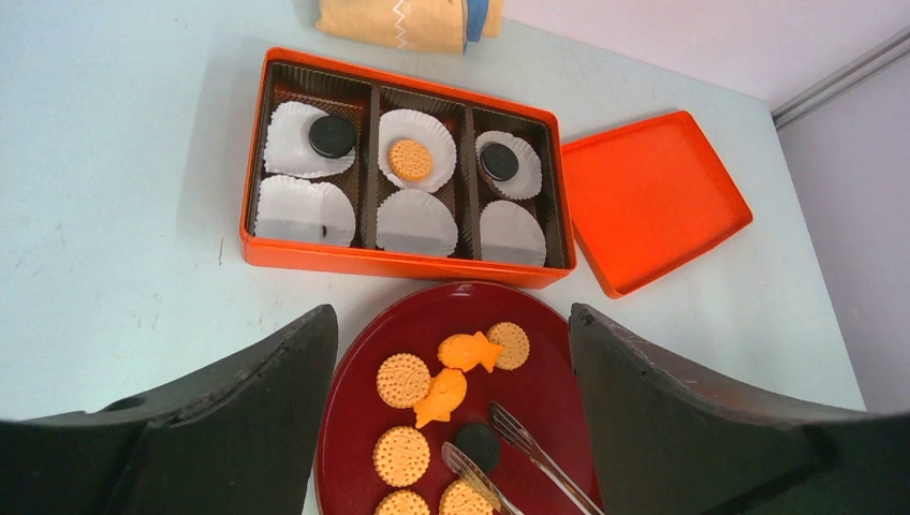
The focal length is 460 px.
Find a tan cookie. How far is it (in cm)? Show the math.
Location: (402, 447)
Edge pixels: (380, 477), (422, 435)
Apparent size = sqrt((422 - 380)^2 + (477 - 435)^2) = 59 px
Physical size: about 4.8 cm
Depth = focal length * physical size / apparent size = 460 * 4.8 / 59 = 37.4 cm
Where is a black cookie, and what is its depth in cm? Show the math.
Location: (333, 133)
Edge pixels: (309, 130), (354, 142)
Apparent size = sqrt((354 - 309)^2 + (142 - 130)^2) = 47 px
Physical size: about 4.5 cm
Depth = focal length * physical size / apparent size = 460 * 4.5 / 47 = 44.0 cm
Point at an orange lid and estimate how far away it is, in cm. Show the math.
Location: (658, 206)
Edge pixels: (612, 130), (684, 263)
Apparent size = sqrt((684 - 612)^2 + (263 - 130)^2) = 151 px
Physical size: about 20.9 cm
Depth = focal length * physical size / apparent size = 460 * 20.9 / 151 = 63.7 cm
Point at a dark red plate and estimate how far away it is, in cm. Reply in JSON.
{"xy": [453, 308], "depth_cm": 46.5}
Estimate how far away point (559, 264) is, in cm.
49.2
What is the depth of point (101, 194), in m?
0.386
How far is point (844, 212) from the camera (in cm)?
76.1
